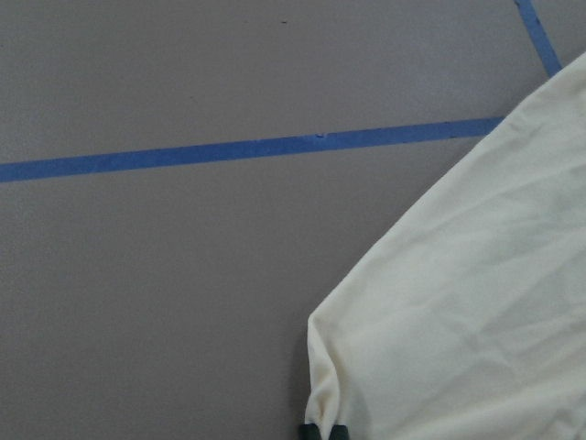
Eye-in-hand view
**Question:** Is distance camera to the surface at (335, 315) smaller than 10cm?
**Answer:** no

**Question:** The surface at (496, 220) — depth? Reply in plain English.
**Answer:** From where the picture was taken, the surface at (496, 220) is about 19.3cm away.

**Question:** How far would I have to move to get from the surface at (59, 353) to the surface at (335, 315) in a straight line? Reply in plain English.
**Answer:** The surface at (59, 353) and the surface at (335, 315) are 11.0cm apart.

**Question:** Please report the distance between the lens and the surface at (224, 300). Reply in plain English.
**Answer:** The estimated depth of the surface at (224, 300) from the camera is 17.7cm.

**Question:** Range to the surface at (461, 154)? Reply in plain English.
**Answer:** The surface at (461, 154) is at a depth of 20.8cm.

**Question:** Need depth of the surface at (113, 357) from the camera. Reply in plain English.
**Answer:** The camera sees the surface at (113, 357) at a depth of 16.6cm.

